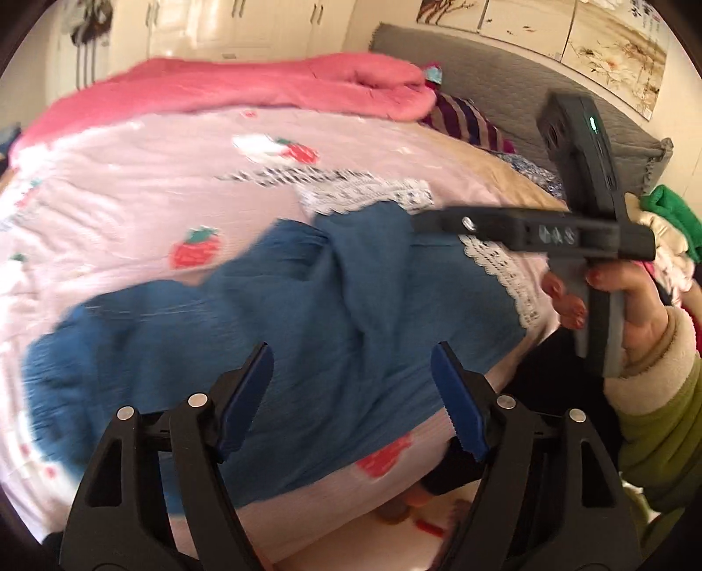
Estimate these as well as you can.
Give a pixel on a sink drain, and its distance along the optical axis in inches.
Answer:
This image doesn't seem to have a sink drain in it.
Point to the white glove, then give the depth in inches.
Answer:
I can't tell, because I don't see any white glove.
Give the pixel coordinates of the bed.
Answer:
(132, 185)
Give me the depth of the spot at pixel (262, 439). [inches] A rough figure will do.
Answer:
5 in
